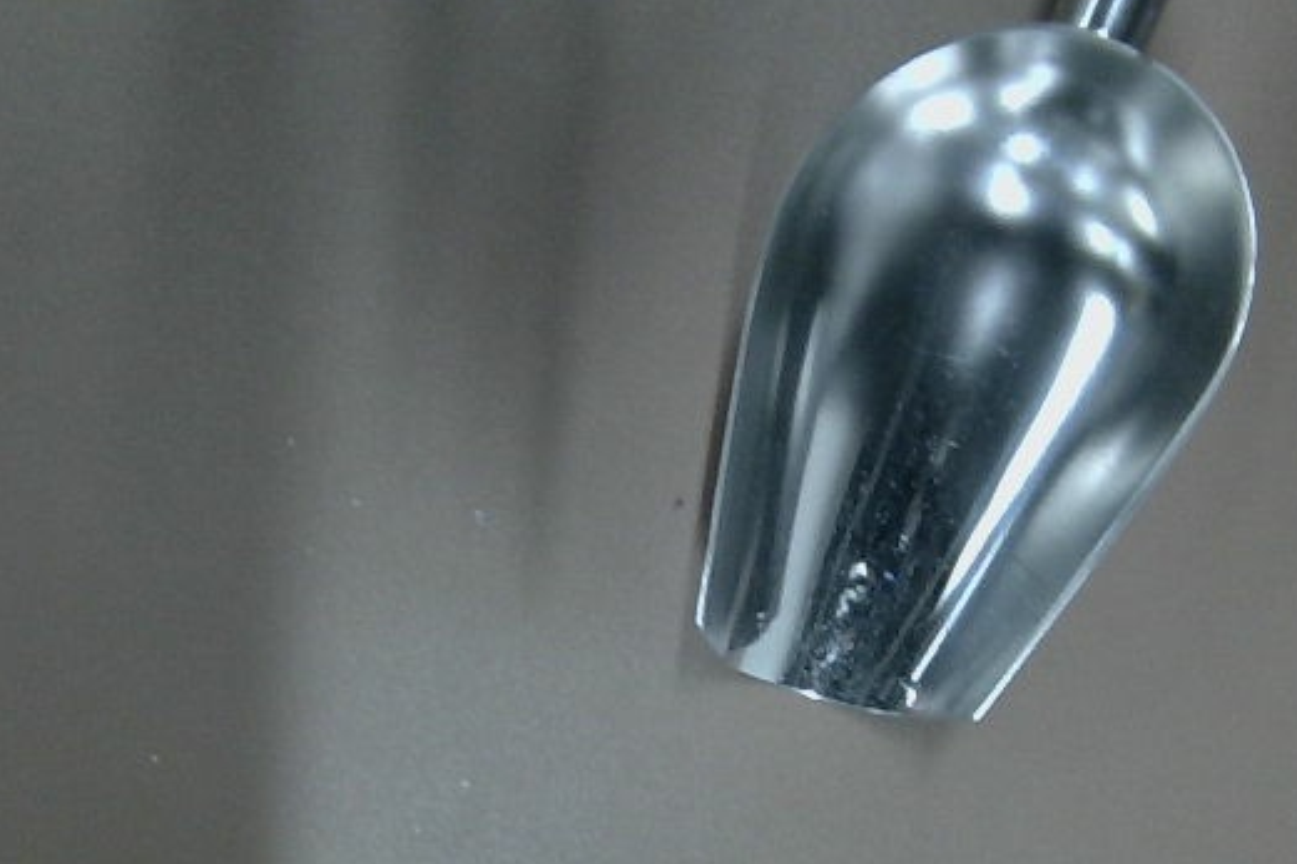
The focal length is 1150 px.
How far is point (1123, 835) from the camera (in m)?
0.30
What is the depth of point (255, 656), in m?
0.26
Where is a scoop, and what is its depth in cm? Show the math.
Pixel: (1006, 280)
Edge pixels: (759, 271), (1196, 416)
Apparent size = √((1196 - 759)² + (416 - 271)²) = 460 px
True size ≈ 9.5 cm
Distance = focal length × true size / apparent size = 1150 × 9.5 / 460 = 23.8 cm
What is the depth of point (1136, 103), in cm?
21.6
